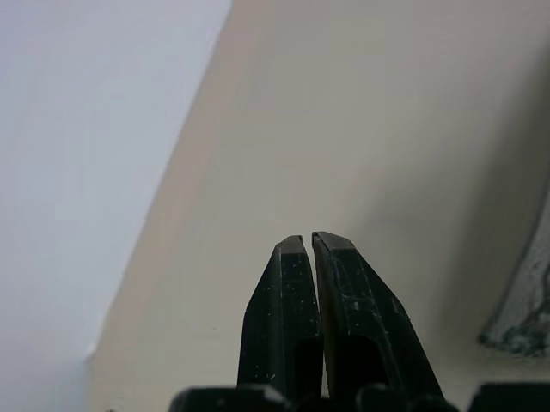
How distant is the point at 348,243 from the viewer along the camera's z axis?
0.085 m

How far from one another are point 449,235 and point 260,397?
0.359 feet

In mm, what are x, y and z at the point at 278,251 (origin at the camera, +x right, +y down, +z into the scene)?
(1, 10, 81)

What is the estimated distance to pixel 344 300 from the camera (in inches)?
2.62

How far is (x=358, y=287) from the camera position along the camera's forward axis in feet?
0.227

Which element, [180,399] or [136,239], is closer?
[180,399]

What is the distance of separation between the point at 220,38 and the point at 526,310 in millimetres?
439

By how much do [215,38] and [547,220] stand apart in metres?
0.447

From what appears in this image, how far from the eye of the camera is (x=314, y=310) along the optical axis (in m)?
0.065

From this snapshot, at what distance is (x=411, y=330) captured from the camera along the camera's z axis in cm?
6.3

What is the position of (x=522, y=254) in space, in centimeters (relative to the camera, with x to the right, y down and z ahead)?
(8.1, 1.5, 10.9)

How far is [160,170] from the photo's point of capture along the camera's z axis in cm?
48.5

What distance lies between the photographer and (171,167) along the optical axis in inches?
17.69

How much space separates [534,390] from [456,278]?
0.079 meters

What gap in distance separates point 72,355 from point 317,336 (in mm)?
703

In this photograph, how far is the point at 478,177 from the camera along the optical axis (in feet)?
0.427

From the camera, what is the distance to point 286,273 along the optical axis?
73 mm

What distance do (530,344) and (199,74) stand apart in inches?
18.03

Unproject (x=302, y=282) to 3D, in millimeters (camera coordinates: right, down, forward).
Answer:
(6, 16, 71)
